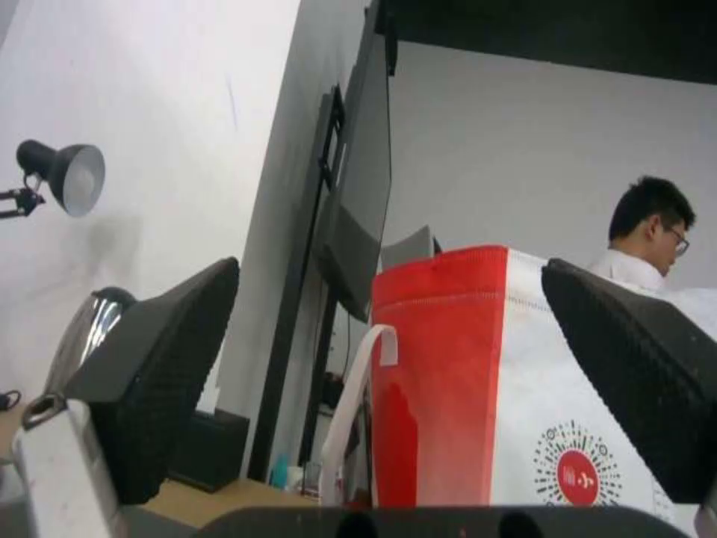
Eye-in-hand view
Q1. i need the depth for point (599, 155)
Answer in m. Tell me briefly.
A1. The scene depth at point (599, 155) is 2.8m.

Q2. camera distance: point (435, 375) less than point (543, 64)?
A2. Yes

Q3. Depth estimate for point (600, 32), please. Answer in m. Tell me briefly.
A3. The depth of point (600, 32) is 2.9m.

